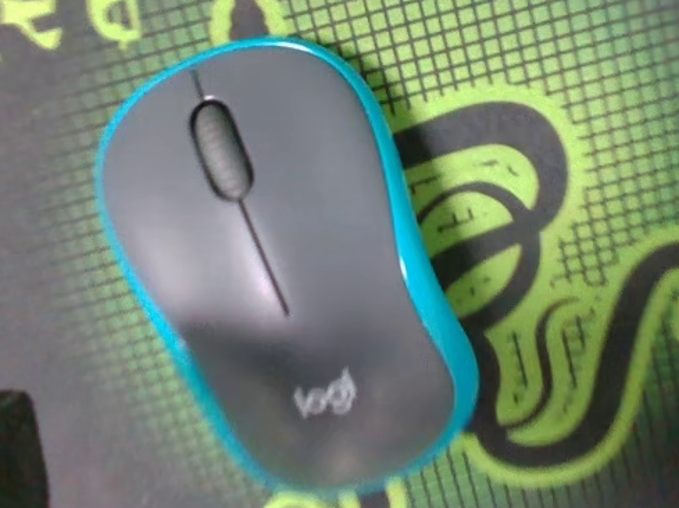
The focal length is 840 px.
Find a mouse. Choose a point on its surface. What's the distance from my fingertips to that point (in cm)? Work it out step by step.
Where the fingertips would meet: at (379, 441), depth ≈ 12.4 cm
Mouse: at (282, 275), depth ≈ 14.0 cm
Forward = object depth − fingertip depth = 14.0 − 12.4 = 1.6 cm
Right of the fingertips ≈ -1.6 cm
Down from the fingertips ≈ -2.4 cm
Straight-line distance = √(forward² + right² + down²) = √(1.6² + (-1.6)² + (-2.4)²) = 3.3 cm
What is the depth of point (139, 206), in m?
0.141
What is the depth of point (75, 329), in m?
0.178
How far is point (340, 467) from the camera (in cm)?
14.8
